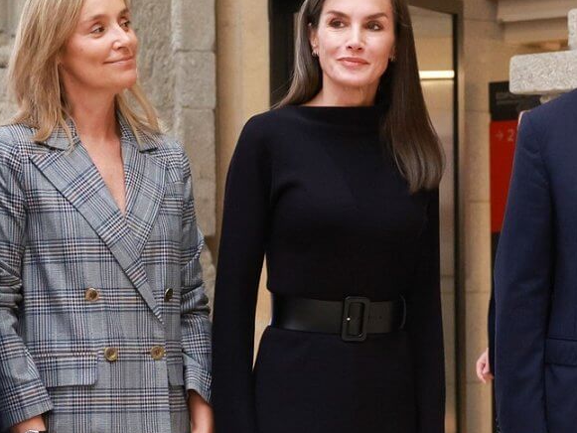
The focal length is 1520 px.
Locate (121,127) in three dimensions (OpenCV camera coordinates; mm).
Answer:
(-359, -191, 3260)

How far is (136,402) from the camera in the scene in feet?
10.0

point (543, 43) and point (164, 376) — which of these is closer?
point (164, 376)

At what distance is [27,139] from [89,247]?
0.86 ft

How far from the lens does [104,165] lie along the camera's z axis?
3165 mm

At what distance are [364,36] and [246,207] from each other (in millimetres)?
422

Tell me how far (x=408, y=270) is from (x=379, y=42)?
47cm

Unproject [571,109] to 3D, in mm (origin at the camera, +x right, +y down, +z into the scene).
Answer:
(546, -206, 2959)

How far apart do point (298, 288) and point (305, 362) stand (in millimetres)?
154

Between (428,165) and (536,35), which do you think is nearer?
(428,165)

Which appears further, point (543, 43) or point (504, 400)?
point (543, 43)

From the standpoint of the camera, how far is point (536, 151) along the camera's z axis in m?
2.95

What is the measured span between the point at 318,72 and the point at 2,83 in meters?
3.79

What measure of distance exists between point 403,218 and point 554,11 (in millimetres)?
5927

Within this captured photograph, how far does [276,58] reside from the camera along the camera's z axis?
24.0 feet

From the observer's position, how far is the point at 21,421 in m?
2.95

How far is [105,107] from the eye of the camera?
3.22m

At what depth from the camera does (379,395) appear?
307 centimetres

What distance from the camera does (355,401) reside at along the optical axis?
3.04 m

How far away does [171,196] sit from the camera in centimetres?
321

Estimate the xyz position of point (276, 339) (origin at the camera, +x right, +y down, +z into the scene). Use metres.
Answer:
(-0.02, 0.25, 3.11)
